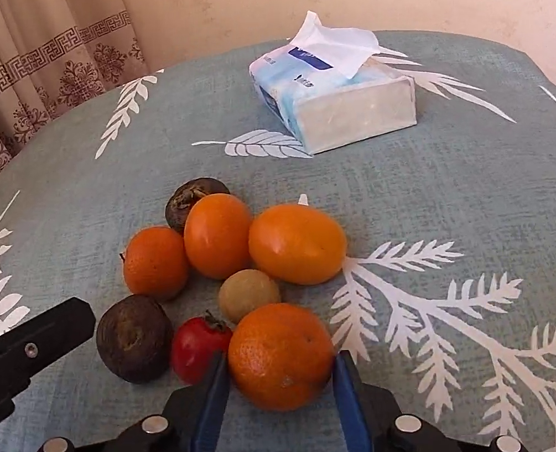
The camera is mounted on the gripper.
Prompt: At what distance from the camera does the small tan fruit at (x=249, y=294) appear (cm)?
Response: about 13.9 centimeters

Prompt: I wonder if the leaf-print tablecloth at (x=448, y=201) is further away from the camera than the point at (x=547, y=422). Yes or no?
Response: yes

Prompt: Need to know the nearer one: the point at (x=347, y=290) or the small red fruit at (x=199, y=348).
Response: the small red fruit at (x=199, y=348)

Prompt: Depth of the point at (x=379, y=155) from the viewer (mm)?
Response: about 217 millimeters

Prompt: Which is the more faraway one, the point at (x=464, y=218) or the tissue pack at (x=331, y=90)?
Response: the tissue pack at (x=331, y=90)

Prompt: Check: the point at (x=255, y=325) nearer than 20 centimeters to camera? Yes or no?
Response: yes

